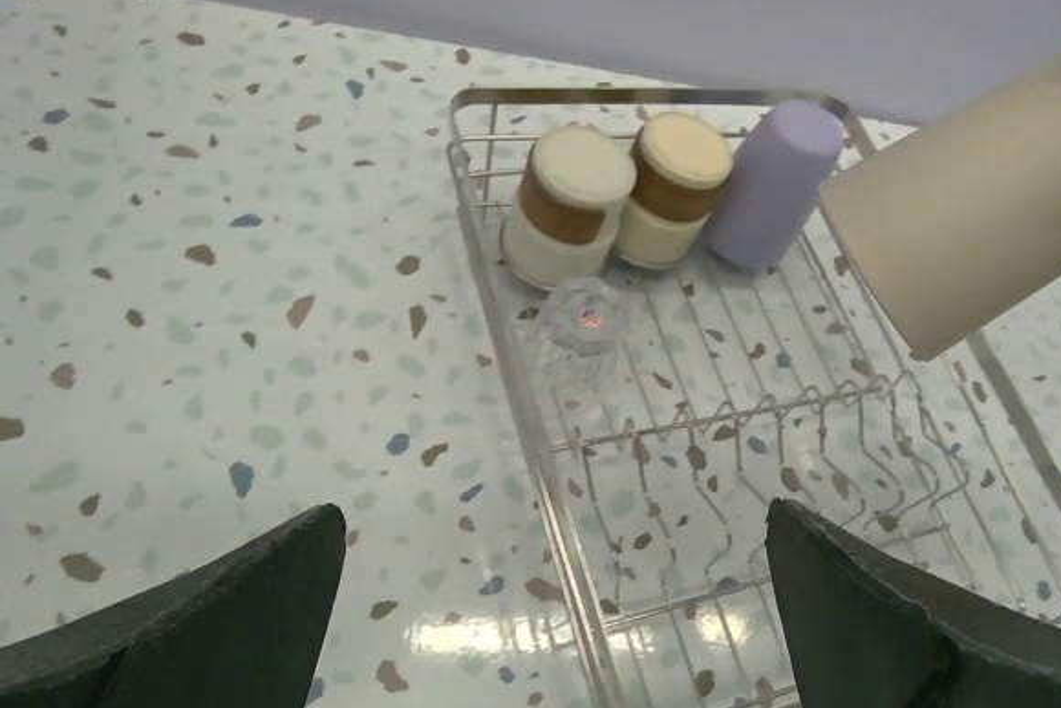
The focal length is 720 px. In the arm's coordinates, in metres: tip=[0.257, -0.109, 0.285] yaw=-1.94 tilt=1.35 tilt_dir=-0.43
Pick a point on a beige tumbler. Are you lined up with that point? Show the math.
Beige tumbler: at (970, 214)
Spot straight below the gripper: (447, 678)
Error right in the image ≈ 0.145 m
Error up in the image ≈ 0.121 m
Image right, in the arm's axes = (cos(yaw), sin(yaw)) = (cos(-1.94), sin(-1.94)) = (-0.361, -0.933)
Image up, in the arm's axes = (-sin(yaw), cos(yaw)) = (0.933, -0.361)
Move = error right * image right + error up * image up = 0.145 * (-0.361, -0.933) + 0.121 * (0.933, -0.361) = (0.061, -0.179) m
Goal = tip + move = (0.257, -0.109) + (0.061, -0.179) = (0.318, -0.288) m
Length of the move = sqrt(0.061^2 + (-0.179)^2) = 0.189 m
Lined up (within 0.02 m)? 0.189 >= 0.02, so no
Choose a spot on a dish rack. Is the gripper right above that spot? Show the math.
Dish rack: at (765, 385)
Spot straight below the gripper: (447, 678)
Error right in the image ≈ 0.216 m
Error up in the image ≈ 0.212 m
Image right, in the arm's axes = (cos(yaw), sin(yaw)) = (cos(-1.94), sin(-1.94)) = (-0.361, -0.933)
Image up, in the arm's axes = (-sin(yaw), cos(yaw)) = (0.933, -0.361)
Move = error right * image right + error up * image up = 0.216 * (-0.361, -0.933) + 0.212 * (0.933, -0.361) = (0.120, -0.278) m
Goal = tip + move = (0.257, -0.109) + (0.120, -0.278) = (0.377, -0.387) m
Length of the move = sqrt(0.120^2 + (-0.278)^2) = 0.303 m
Lined up (within 0.02 m)? 0.303 >= 0.02, so no
